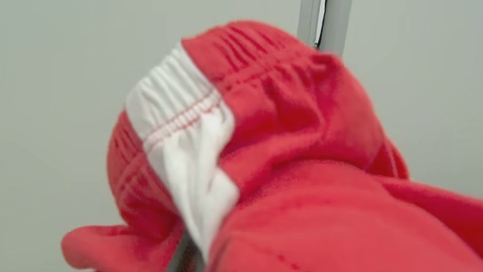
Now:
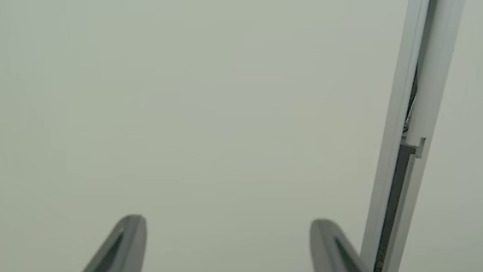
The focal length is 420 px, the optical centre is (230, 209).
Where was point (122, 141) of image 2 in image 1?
[25, 78]
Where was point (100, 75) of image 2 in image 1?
out of view
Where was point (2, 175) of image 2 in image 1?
out of view
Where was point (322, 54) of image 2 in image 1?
out of view
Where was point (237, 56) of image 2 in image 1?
out of view
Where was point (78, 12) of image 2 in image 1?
out of view
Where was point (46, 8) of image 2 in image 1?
out of view
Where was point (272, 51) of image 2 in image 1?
out of view
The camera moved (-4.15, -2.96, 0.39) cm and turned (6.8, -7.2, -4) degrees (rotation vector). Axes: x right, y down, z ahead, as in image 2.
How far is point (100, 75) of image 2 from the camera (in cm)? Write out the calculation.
Same point in image 1: out of view, so can't triangulate
Depth by eye ≈ 67.2 cm
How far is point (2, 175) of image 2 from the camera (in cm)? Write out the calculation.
Same point in image 1: out of view, so can't triangulate
Depth by eye ≈ 74.1 cm
